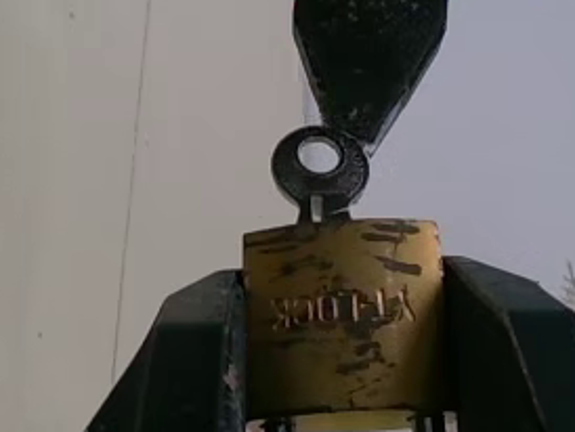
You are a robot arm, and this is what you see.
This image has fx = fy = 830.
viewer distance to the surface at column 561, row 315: 8 cm
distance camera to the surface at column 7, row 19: 29 cm
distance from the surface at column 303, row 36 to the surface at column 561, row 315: 6 cm
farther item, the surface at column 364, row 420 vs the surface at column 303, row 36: the surface at column 303, row 36
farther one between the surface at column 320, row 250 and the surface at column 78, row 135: the surface at column 78, row 135
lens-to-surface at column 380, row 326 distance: 9 cm
